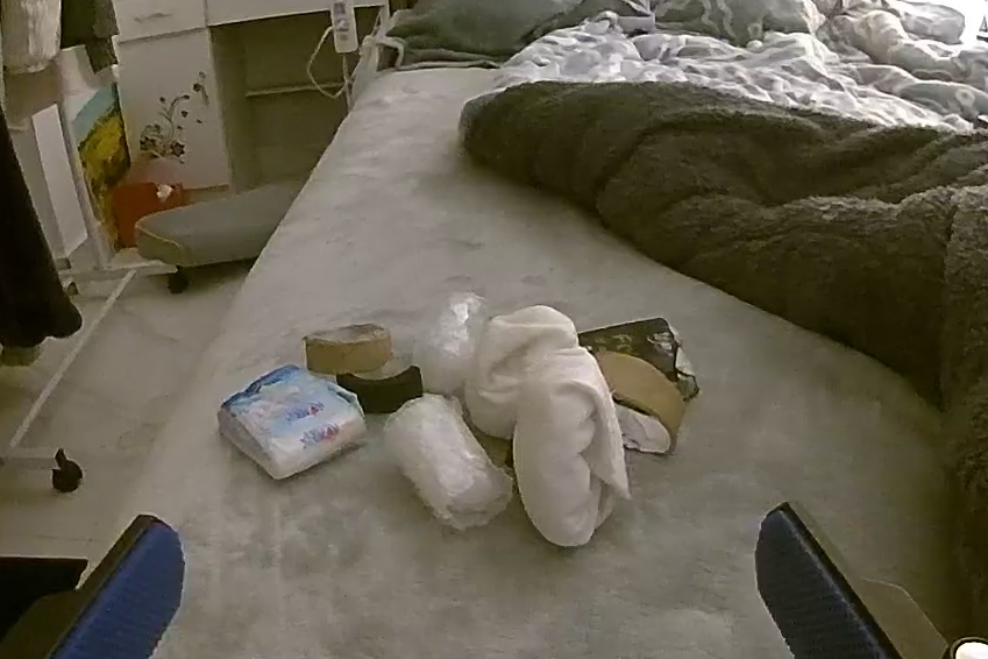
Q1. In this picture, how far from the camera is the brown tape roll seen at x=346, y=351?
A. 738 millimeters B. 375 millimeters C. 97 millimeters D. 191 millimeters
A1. B

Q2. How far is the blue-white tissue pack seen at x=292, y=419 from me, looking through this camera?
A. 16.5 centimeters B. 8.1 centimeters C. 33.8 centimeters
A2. C

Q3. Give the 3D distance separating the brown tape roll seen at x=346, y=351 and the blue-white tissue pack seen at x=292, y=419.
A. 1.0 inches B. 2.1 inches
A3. B

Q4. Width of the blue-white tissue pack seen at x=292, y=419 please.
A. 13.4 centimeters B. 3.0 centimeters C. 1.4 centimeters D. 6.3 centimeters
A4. D

